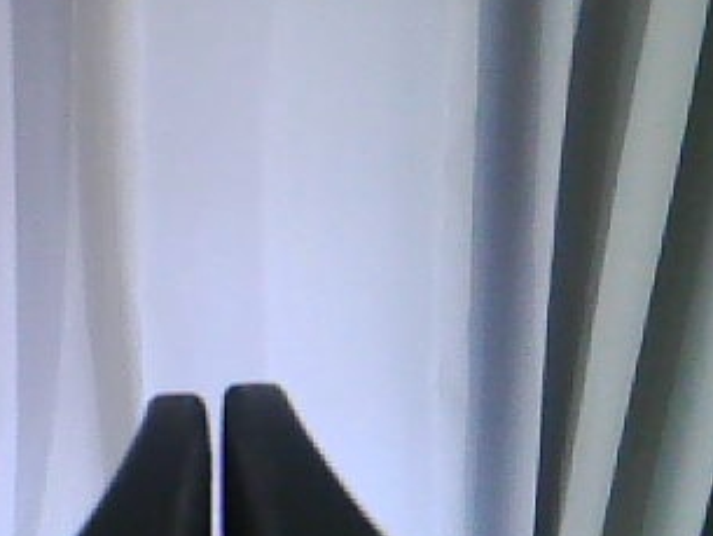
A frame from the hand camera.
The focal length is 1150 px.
- In this picture, how far from the camera is the spot at (454, 190)? Give it in cm.
- 77.7cm
- From where the camera stands, is the spot at (396, 375) or the spot at (688, 378) closer?
- The spot at (396, 375)
- Say the depth of the spot at (522, 237). Give it in cm.
- 89.1cm
- Looking at this photo, is the spot at (580, 471) or the spot at (438, 155) farther from where the picture was taken?
- The spot at (580, 471)
